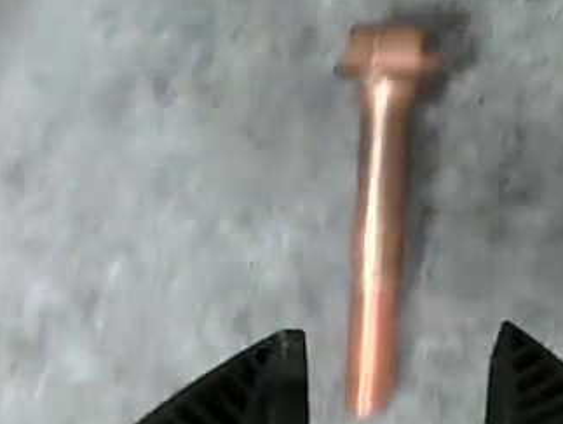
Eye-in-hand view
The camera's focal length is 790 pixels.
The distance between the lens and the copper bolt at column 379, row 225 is 16 centimeters.
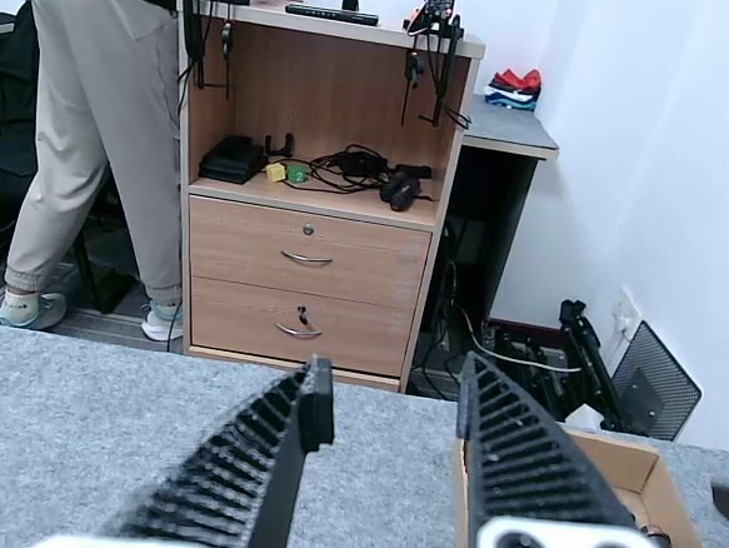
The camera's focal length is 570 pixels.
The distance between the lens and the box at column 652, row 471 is 43 centimeters.
